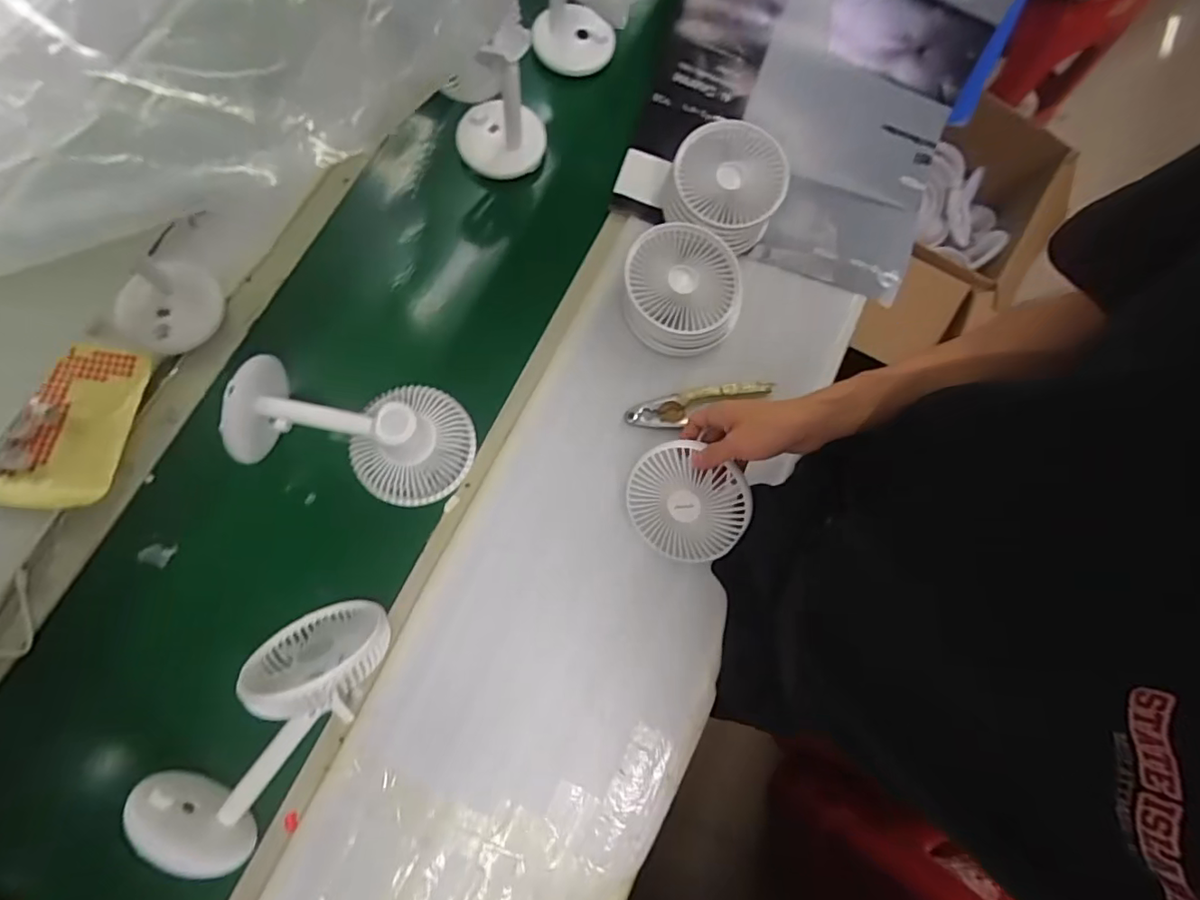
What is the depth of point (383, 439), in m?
0.537
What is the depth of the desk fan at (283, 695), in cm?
52.1
